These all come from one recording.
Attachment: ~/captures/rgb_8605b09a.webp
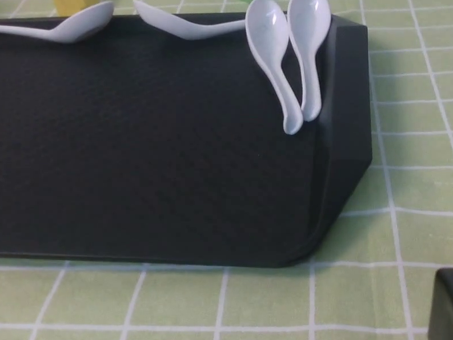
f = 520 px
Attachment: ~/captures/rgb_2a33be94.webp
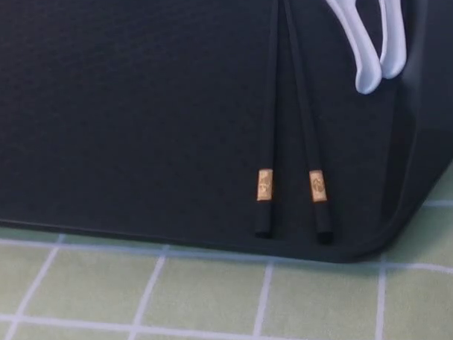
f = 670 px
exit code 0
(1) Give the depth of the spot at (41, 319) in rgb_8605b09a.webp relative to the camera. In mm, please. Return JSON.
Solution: {"answer_mm": 297}
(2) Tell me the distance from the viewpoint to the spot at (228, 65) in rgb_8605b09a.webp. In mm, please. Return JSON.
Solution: {"answer_mm": 471}
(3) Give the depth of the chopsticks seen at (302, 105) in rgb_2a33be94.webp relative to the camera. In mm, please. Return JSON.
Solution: {"answer_mm": 375}
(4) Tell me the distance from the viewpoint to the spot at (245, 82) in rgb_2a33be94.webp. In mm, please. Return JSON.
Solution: {"answer_mm": 400}
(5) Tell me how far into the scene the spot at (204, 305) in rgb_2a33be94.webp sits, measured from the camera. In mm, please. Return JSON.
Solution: {"answer_mm": 291}
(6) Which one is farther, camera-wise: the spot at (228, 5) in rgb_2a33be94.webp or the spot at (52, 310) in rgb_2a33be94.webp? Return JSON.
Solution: {"answer": "spot at (228, 5) in rgb_2a33be94.webp"}
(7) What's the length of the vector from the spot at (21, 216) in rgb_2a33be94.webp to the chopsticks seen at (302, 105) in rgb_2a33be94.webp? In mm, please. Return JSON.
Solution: {"answer_mm": 154}
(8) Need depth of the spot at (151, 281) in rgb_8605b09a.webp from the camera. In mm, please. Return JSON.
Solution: {"answer_mm": 304}
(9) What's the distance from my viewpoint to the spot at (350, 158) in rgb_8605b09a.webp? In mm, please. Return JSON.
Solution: {"answer_mm": 305}
